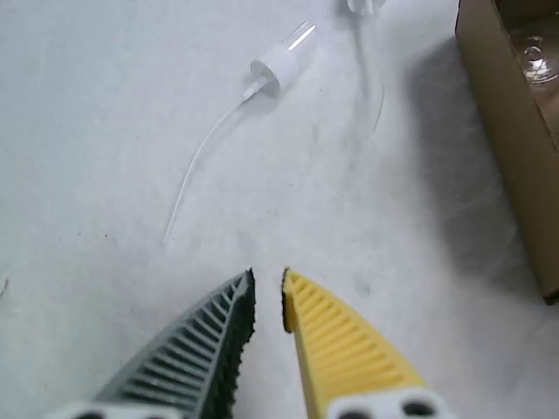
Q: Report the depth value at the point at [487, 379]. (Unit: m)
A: 0.151 metres
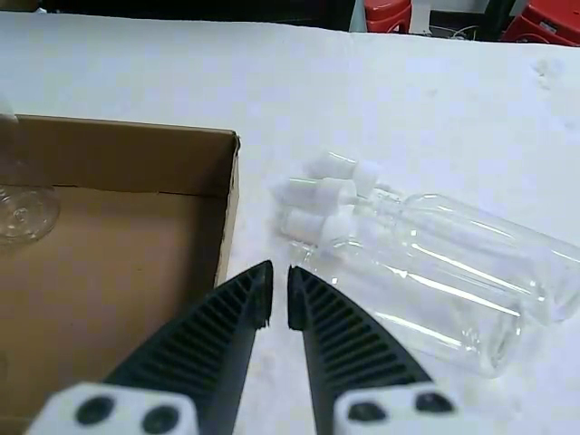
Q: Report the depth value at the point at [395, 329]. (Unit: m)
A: 0.214 metres
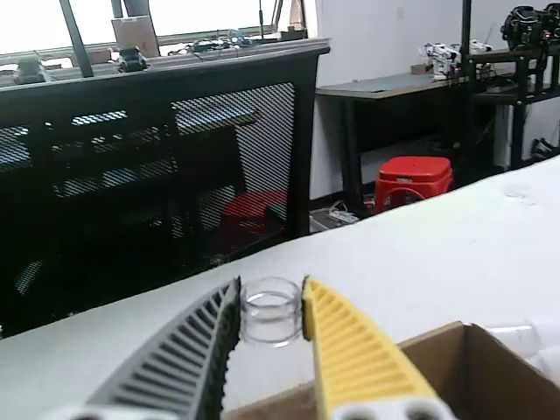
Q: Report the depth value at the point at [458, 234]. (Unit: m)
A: 0.407 metres
